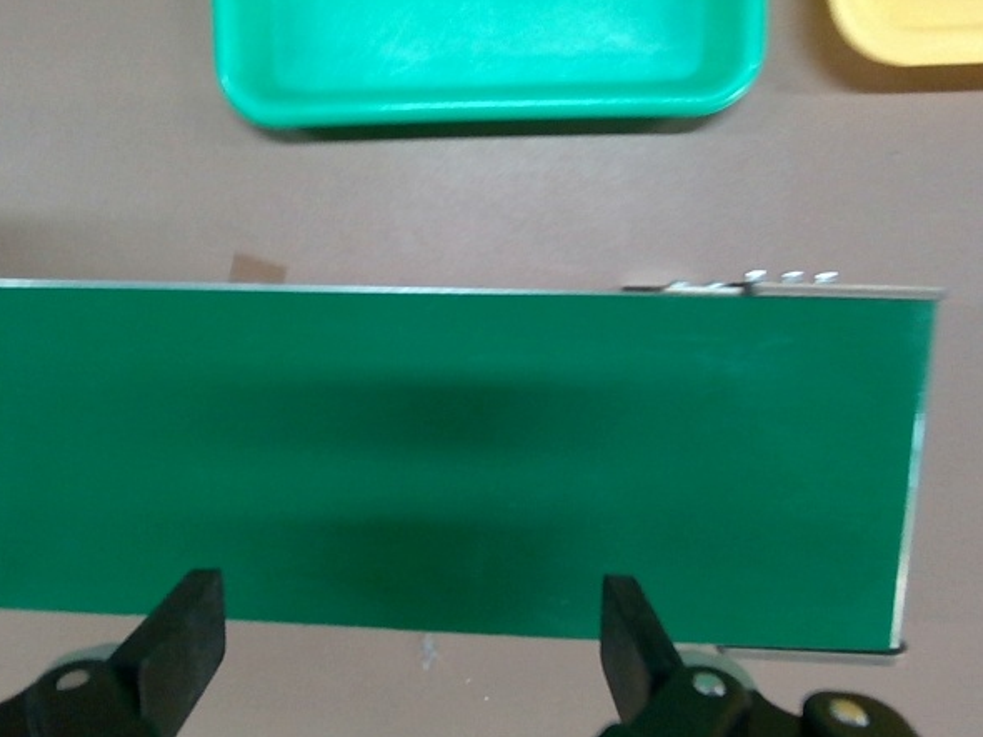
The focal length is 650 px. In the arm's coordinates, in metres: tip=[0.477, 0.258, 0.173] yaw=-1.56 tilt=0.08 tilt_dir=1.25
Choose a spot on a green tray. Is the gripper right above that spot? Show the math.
Green tray: at (329, 37)
Where the gripper would land: (451, 475)
Error right in the picture ≈ -0.063 m
Error up in the picture ≈ 0.204 m
Picture right, in the arm's axes = (cos(yaw), sin(yaw)) = (cos(-1.56), sin(-1.56)) = (0.011, -1.000)
Picture up, in the arm's axes = (-sin(yaw), cos(yaw)) = (1.000, 0.011)
Move = error right × picture right + error up × picture up = -0.063 × (0.011, -1.000) + 0.204 × (1.000, 0.011) = (0.203, 0.065) m
Goal = tip + move = (0.477, 0.258) + (0.203, 0.065) = (0.680, 0.323) m
Distance to move = √(0.203² + 0.065²) = 0.213 m
Lined up (within 0.02 m)? 0.213 ≥ 0.02, so no
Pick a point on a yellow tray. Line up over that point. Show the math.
Yellow tray: at (910, 10)
Where the gripper would land: (451, 475)
Error right in the picture ≈ 0.215 m
Error up in the picture ≈ 0.205 m
Picture right, in the arm's axes = (cos(yaw), sin(yaw)) = (cos(-1.56), sin(-1.56)) = (0.011, -1.000)
Picture up, in the arm's axes = (-sin(yaw), cos(yaw)) = (1.000, 0.011)
Move = error right × picture right + error up × picture up = 0.215 × (0.011, -1.000) + 0.205 × (1.000, 0.011) = (0.207, -0.213) m
Goal = tip + move = (0.477, 0.258) + (0.207, -0.213) = (0.684, 0.045) m
Distance to move = √(0.207² + (-0.213)²) = 0.297 m
Lined up before moving (within 0.02 m)? 0.297 ≥ 0.02, so no
